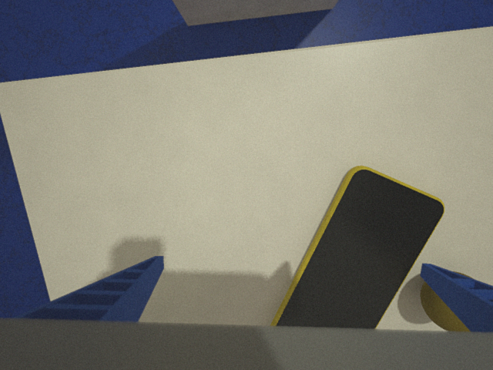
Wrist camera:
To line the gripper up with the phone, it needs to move 2.7 in to the right.
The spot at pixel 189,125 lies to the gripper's left.
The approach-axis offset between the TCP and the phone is 3.9 in.
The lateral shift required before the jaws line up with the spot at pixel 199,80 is 2.0 in to the left.
